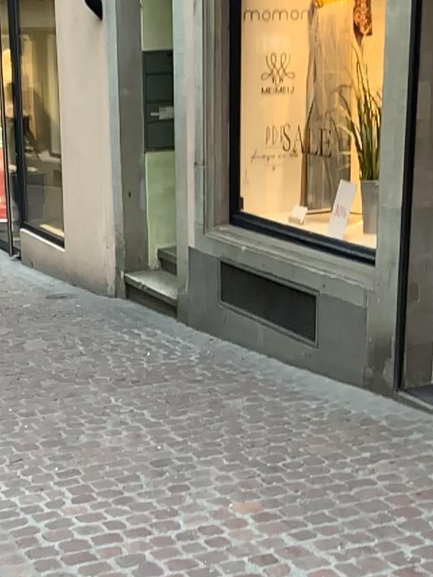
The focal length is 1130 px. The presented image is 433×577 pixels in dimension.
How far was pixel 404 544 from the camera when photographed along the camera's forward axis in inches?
143

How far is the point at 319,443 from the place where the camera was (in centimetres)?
468

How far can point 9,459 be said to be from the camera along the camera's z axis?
461 cm

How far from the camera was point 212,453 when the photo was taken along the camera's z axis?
461cm

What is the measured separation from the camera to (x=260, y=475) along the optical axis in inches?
171
